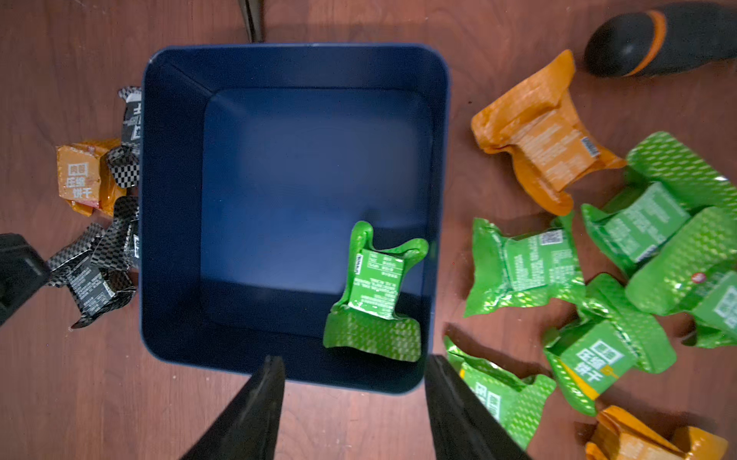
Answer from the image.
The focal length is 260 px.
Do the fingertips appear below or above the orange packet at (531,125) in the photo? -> Below
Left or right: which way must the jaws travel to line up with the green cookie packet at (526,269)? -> Right
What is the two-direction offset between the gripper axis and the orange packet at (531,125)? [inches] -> Right: 4.5 in, up: 2.7 in
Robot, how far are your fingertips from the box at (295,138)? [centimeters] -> 17.1 cm
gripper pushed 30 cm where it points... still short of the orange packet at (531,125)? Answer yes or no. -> No
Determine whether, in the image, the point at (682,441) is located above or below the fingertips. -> Below
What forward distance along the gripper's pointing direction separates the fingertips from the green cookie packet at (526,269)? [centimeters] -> 8.4 cm
